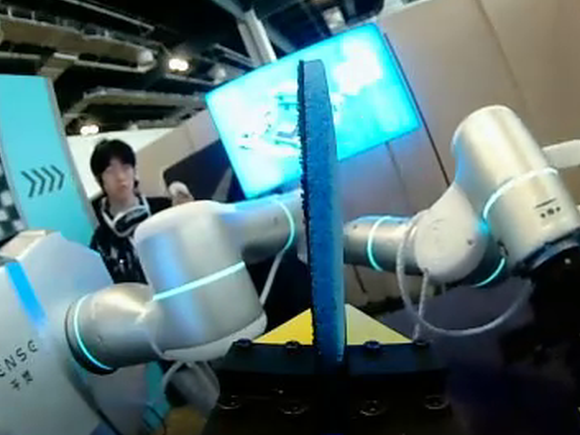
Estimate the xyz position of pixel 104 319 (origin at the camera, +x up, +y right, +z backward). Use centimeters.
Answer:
(-14.1, -25.2, -40.6)

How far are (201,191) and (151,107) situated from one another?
16.047ft

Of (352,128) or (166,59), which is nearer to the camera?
(352,128)

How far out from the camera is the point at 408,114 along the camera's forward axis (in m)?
1.73

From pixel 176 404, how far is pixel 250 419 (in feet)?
9.35

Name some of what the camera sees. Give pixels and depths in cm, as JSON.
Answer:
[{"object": "insole", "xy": [322, 271], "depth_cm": 7.8}]

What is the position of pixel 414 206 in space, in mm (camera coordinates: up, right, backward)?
(64, 774, -2056)

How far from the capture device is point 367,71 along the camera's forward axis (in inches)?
66.78

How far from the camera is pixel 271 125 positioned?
1836 mm

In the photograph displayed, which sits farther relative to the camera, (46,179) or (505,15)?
(46,179)

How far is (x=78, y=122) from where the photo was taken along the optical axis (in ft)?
17.71

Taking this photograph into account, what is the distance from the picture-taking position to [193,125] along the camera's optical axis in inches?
99.52

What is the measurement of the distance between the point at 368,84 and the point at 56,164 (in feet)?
7.43

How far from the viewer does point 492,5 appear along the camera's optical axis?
153.5 cm

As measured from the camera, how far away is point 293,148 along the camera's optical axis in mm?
1853

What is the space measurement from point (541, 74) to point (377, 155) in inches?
47.11

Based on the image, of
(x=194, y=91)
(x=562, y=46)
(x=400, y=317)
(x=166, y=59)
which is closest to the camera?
(x=400, y=317)

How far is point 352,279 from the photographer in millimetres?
2436
